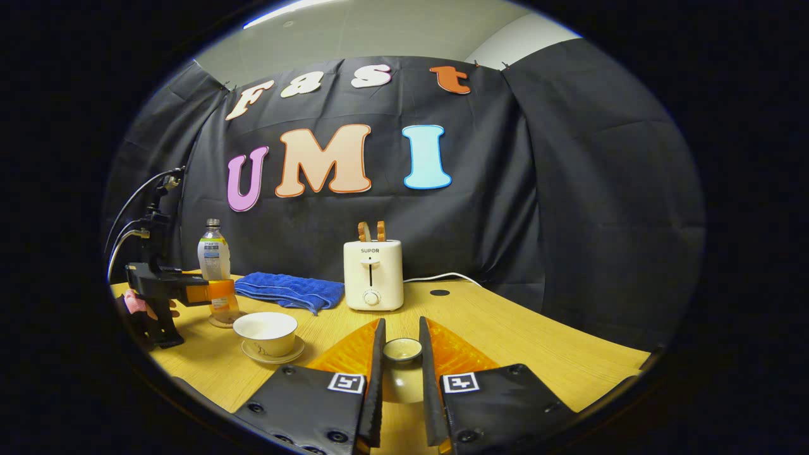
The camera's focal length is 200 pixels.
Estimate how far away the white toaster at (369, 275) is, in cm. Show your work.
Actual span ≈ 12.7 cm
Edge pixels: (344, 276), (402, 274)
Apparent span = √((402 − 344)² + (276 − 274)²) = 58 px
Depth = focal length × actual span ÷ apparent span = 200 × 12.7 ÷ 58 = 43.8 cm
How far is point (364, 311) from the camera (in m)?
0.426
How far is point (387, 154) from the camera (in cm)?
74.7
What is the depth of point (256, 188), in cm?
67.5
